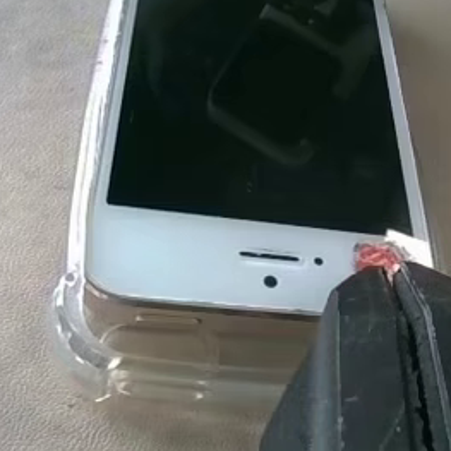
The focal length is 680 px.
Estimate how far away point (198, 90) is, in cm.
12.6
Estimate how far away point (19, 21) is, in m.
0.14
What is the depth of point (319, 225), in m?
0.12
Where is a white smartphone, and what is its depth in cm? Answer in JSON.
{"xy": [211, 204], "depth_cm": 11.1}
